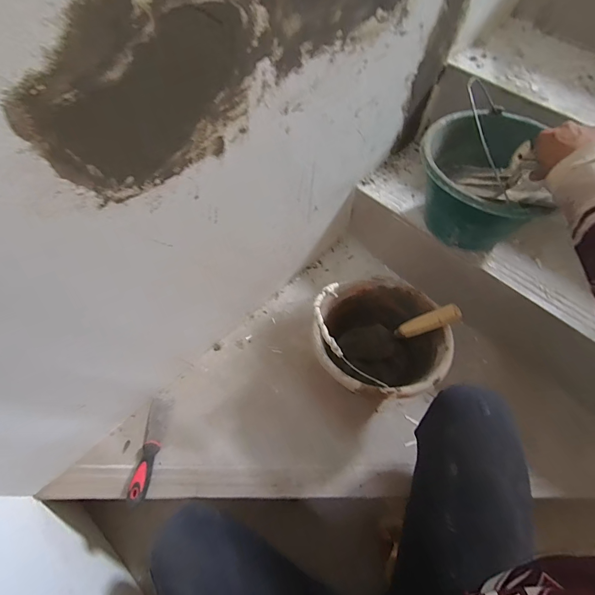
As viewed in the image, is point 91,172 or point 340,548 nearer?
point 91,172

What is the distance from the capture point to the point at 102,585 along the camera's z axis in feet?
2.074

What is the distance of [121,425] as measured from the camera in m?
0.721

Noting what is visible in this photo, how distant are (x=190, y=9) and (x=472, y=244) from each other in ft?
1.969

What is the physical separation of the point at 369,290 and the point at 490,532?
0.431 meters

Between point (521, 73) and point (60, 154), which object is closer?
point (60, 154)

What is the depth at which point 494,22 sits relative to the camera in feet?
2.656

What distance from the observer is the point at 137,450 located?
68.8 centimetres

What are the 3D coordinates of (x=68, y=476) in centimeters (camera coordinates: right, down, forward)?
(-44.8, 35.0, 67.6)

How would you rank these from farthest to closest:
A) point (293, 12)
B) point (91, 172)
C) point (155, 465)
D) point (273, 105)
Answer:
point (155, 465) > point (273, 105) > point (293, 12) > point (91, 172)

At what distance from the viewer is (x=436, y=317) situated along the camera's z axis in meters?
0.645

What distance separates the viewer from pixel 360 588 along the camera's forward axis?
2.296ft

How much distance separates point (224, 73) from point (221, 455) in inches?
25.50

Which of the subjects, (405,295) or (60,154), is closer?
(60,154)

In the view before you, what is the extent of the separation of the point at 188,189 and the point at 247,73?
0.160m

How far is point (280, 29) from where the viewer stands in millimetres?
413

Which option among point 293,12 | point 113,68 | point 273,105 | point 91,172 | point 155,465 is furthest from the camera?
point 155,465

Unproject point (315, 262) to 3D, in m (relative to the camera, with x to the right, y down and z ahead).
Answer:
(0.047, -0.092, 0.924)

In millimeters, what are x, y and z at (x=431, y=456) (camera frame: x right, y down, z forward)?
(210, 249, 542)

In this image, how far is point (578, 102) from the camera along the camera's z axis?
2.271 feet

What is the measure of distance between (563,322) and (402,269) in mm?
365

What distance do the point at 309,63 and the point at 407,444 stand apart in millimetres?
695

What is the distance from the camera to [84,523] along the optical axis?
0.717 m
